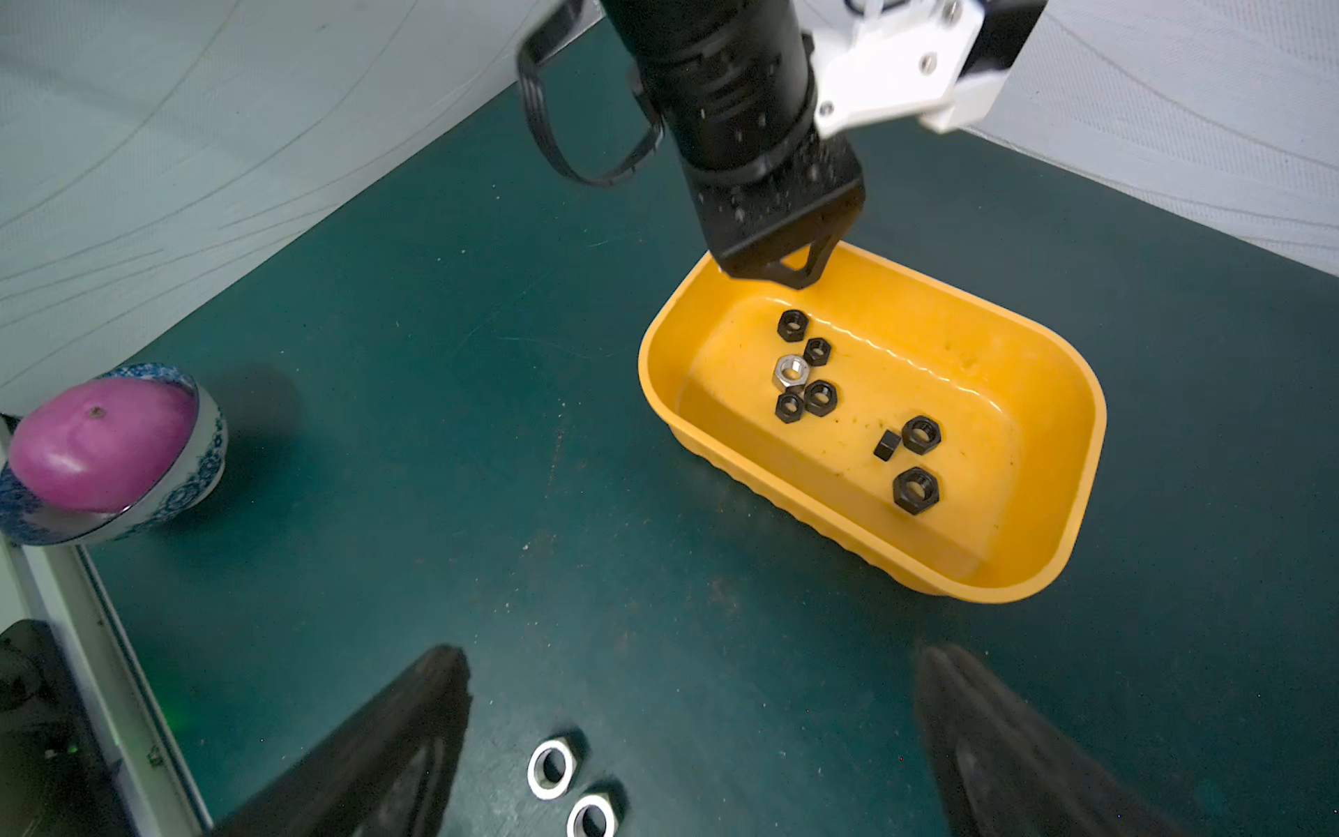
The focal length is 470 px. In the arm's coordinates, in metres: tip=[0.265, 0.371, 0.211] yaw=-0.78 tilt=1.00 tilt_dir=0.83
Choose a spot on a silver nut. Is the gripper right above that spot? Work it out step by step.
Silver nut: pixel (792, 367)
Where the gripper would land: (708, 698)
Error right in the image ~ 0.065 m
Error up in the image ~ 0.199 m
Image right, in the arm's axes = (cos(yaw), sin(yaw)) = (cos(-0.78), sin(-0.78)) = (0.711, -0.703)
Image up, in the arm's axes = (-sin(yaw), cos(yaw)) = (0.703, 0.711)
Move = error right * image right + error up * image up = 0.065 * (0.711, -0.703) + 0.199 * (0.703, 0.711) = (0.186, 0.096) m
Goal = tip + move = (0.265, 0.371) + (0.186, 0.096) = (0.451, 0.467) m
Length of the move = sqrt(0.186**2 + 0.096**2) = 0.209 m
Lined up (within 0.02 m)? 0.209 >= 0.02, so no
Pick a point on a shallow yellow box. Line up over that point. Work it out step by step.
Shallow yellow box: pixel (932, 353)
Where the gripper would land: (708, 698)
Error right in the image ~ 0.161 m
Error up in the image ~ 0.200 m
Image right, in the arm's axes = (cos(yaw), sin(yaw)) = (cos(-0.78), sin(-0.78)) = (0.711, -0.703)
Image up, in the arm's axes = (-sin(yaw), cos(yaw)) = (0.703, 0.711)
Move = error right * image right + error up * image up = 0.161 * (0.711, -0.703) + 0.200 * (0.703, 0.711) = (0.255, 0.029) m
Goal = tip + move = (0.265, 0.371) + (0.255, 0.029) = (0.520, 0.400) m
Length of the move = sqrt(0.255**2 + 0.029**2) = 0.257 m
Lined up before moving (within 0.02 m)? 0.257 >= 0.02, so no
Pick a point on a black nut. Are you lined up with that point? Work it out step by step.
Black nut: pixel (913, 486)
Where the gripper would land: (708, 698)
Error right in the image ~ 0.136 m
Error up in the image ~ 0.115 m
Image right, in the arm's axes = (cos(yaw), sin(yaw)) = (cos(-0.78), sin(-0.78)) = (0.711, -0.703)
Image up, in the arm's axes = (-sin(yaw), cos(yaw)) = (0.703, 0.711)
Move = error right * image right + error up * image up = 0.136 * (0.711, -0.703) + 0.115 * (0.703, 0.711) = (0.178, -0.014) m
Goal = tip + move = (0.265, 0.371) + (0.178, -0.014) = (0.443, 0.357) m
Length of the move = sqrt(0.178**2 + (-0.014)**2) = 0.179 m
Lined up (within 0.02 m)? 0.179 >= 0.02, so no
